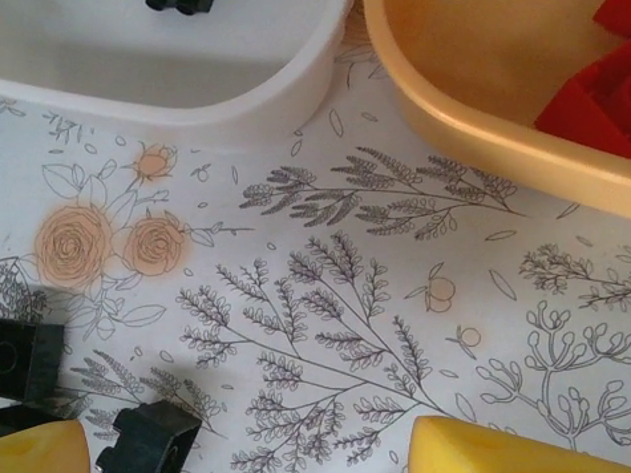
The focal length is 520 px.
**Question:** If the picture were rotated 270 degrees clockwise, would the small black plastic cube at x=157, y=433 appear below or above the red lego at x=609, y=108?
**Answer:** Below

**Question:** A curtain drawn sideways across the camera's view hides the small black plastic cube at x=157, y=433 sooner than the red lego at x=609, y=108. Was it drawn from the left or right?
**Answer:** Left

